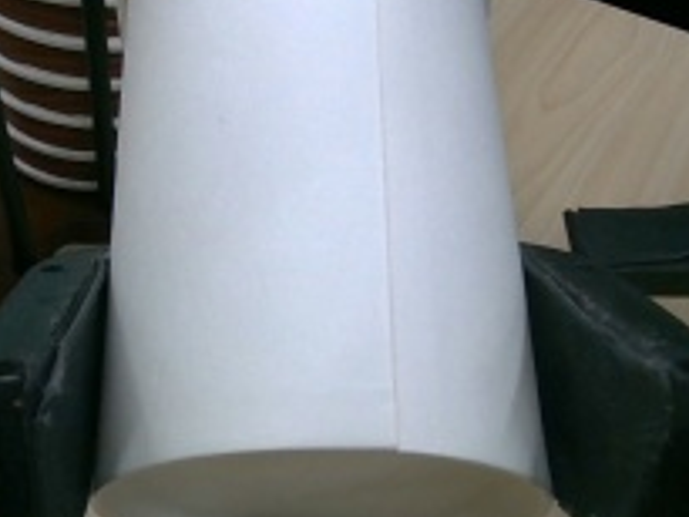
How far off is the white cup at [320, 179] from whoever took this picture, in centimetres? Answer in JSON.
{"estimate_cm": 7.7}
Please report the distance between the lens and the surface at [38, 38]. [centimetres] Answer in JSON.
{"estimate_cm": 20.3}
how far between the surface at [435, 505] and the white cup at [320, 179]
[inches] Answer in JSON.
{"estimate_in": 1.5}
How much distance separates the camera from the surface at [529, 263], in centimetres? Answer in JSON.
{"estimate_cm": 9.5}
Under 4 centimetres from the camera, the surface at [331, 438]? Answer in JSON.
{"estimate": false}
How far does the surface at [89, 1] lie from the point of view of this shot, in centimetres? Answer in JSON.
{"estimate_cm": 18.7}
